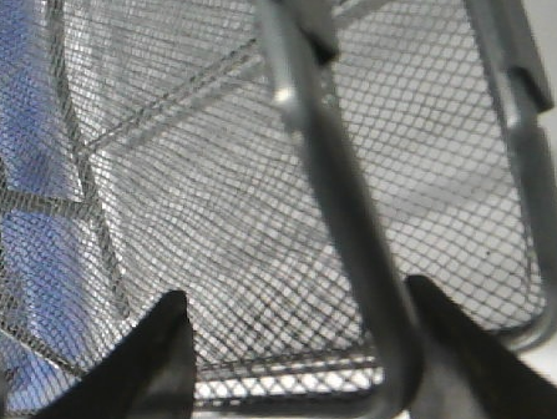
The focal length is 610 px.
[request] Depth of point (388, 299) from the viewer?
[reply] 0.077 m
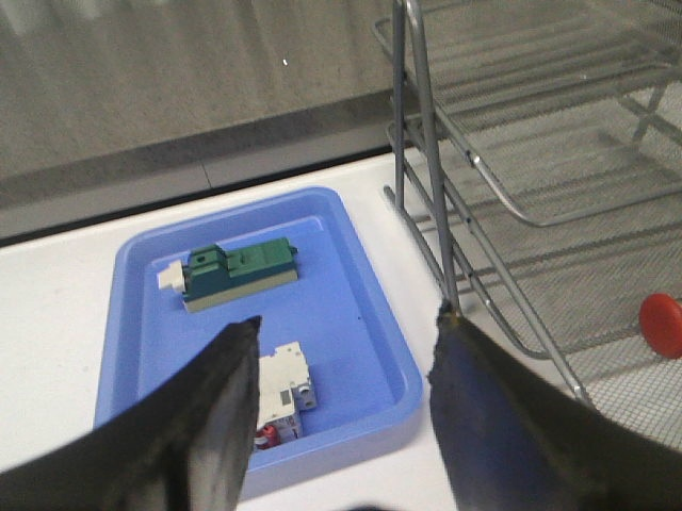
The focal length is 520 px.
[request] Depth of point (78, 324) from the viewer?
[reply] 0.554 m
